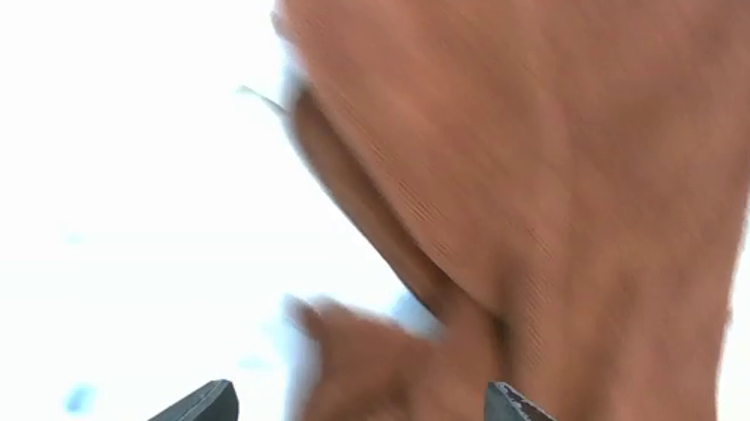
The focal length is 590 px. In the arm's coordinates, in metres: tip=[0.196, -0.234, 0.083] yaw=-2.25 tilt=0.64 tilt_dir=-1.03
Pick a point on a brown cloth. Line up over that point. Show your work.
Brown cloth: at (532, 111)
Where the gripper would land: (315, 315)
Gap right in the image: about 0.079 m
Gap up in the image: about 0.074 m
Image right, in the arm's axes = (cos(yaw), sin(yaw)) = (cos(-2.25), sin(-2.25)) = (-0.628, -0.778)
Image up, in the arm's axes = (-sin(yaw), cos(yaw)) = (0.778, -0.628)
Move = gap right * image right + gap up * image up = 0.079 * (-0.628, -0.778) + 0.074 * (0.778, -0.628) = (0.008, -0.108) m
New position = tip + move = (0.196, -0.234) + (0.008, -0.108) = (0.204, -0.342) m
Length of the move = sqrt(0.008^2 + (-0.108)^2) = 0.108 m
Lined up before moving (within 0.02 m)? 0.108 >= 0.02, so no
